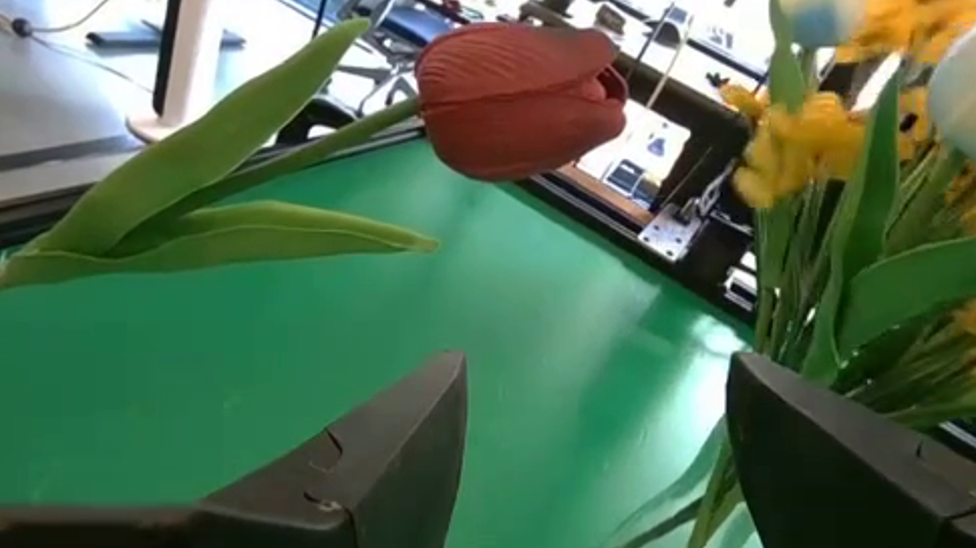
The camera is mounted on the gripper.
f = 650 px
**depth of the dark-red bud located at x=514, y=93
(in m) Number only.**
0.128

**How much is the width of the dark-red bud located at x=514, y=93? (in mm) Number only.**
42

